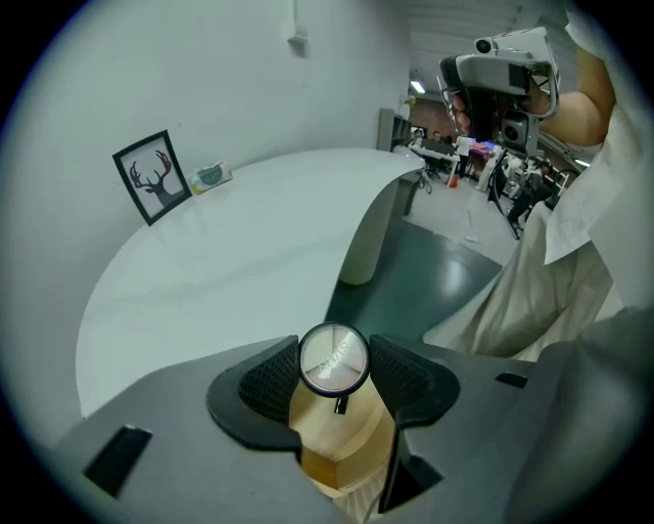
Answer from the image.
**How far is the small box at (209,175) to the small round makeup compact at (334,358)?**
approx. 52 cm

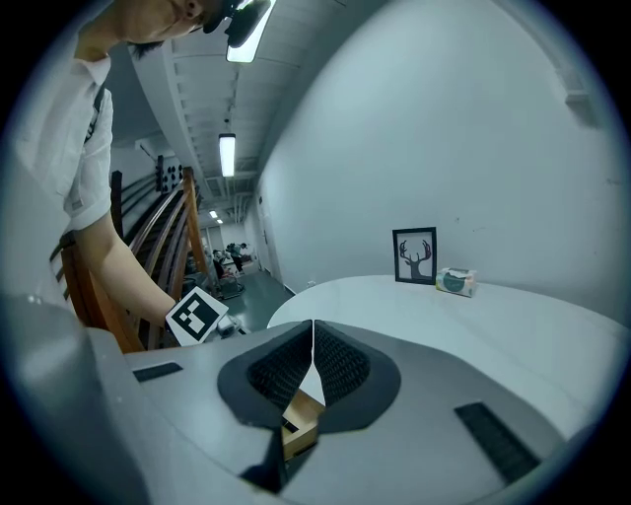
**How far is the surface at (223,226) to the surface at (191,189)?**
approx. 259 cm

